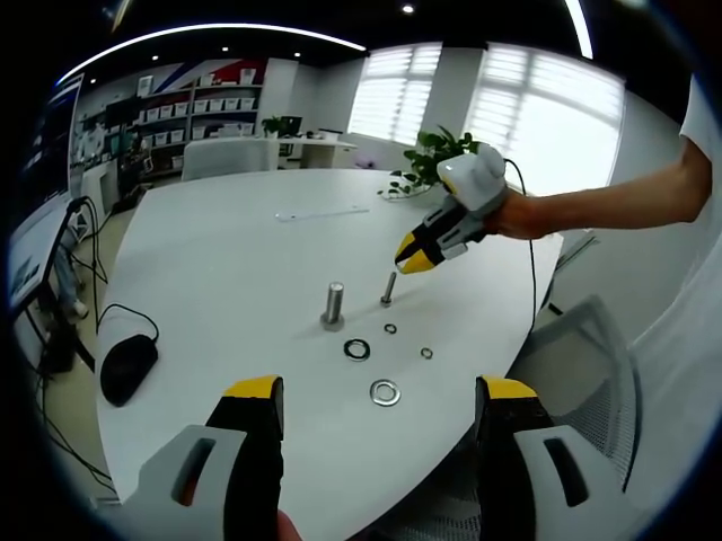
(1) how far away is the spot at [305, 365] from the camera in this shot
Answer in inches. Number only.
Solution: 10.4
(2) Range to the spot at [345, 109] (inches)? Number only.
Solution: 144.0
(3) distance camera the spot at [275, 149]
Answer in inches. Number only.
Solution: 89.2
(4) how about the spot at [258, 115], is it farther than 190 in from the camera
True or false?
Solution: False.
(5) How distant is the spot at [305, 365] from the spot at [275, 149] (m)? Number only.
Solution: 2.725
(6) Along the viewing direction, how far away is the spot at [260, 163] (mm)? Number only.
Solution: 978
